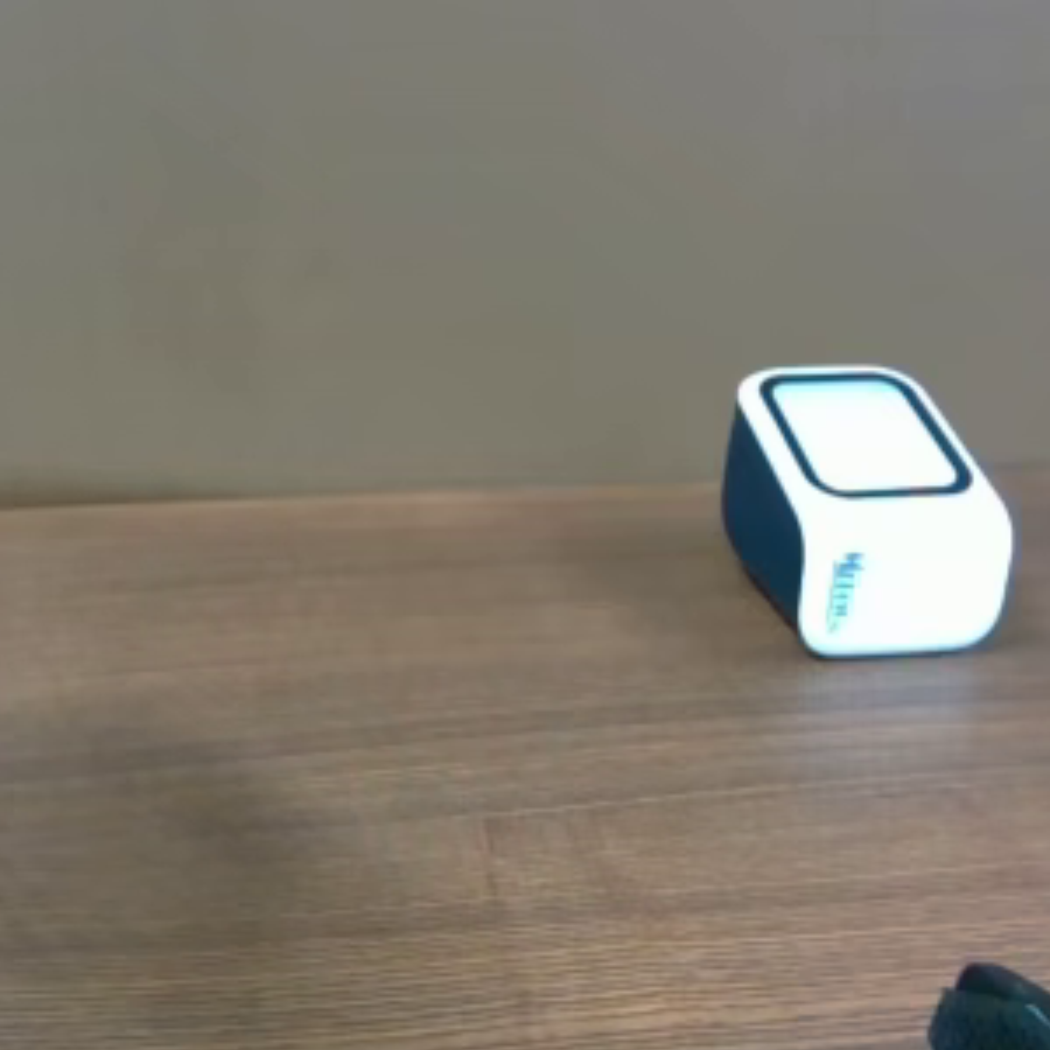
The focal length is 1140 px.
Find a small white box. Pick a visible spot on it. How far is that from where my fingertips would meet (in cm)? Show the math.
Where the fingertips would meet: pixel (346, 1035), depth ~ 9.5 cm
Small white box: pixel (866, 523), depth ~ 45.0 cm
Forward = object depth - fingertip depth = 45.0 - 9.5 = 35.5 cm
Right of the fingertips ~ 20.3 cm
Down from the fingertips ~ -7.7 cm
Distance = sqrt(forward**2 + right**2 + down**2) = sqrt(35.5**2 + 20.3**2 + (-7.7)**2) = 41.6 cm
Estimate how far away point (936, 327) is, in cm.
61.2
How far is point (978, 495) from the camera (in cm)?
46.2
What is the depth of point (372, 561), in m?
0.558
